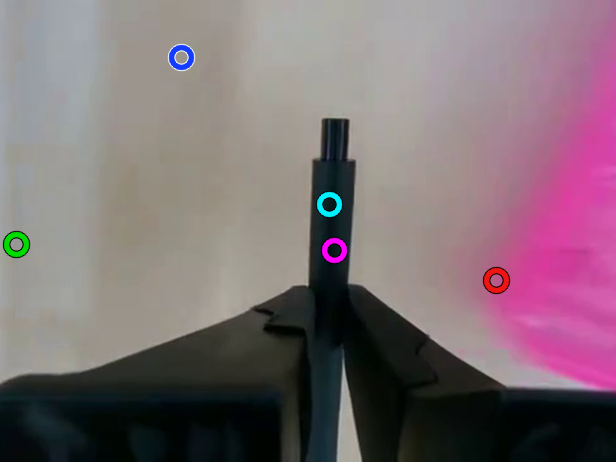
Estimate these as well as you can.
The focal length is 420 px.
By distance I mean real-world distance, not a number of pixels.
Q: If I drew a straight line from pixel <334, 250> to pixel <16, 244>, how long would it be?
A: roughly 13.3 centimetres
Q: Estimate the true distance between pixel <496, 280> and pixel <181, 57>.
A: roughly 14.7 centimetres
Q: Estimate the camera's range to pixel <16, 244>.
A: roughly 15.3 centimetres
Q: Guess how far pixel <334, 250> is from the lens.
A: roughly 9.3 centimetres
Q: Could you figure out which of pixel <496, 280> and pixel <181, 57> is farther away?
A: pixel <496, 280>
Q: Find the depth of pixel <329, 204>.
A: roughly 9.1 centimetres
